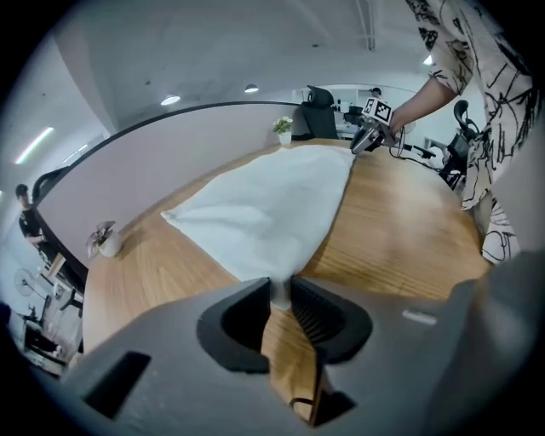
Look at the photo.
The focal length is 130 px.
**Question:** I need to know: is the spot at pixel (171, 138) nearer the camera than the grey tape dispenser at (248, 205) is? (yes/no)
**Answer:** Not in the image

**Question:** How far away does the white cloth at (272, 214) sit from the point where this was shot, in meters? No need to be exact.
**Answer:** Around 0.17 metres

**Question:** camera to the spot at pixel (296, 157) distance pls
[meters] No need to be exact.
**Answer:** Around 0.36 metres

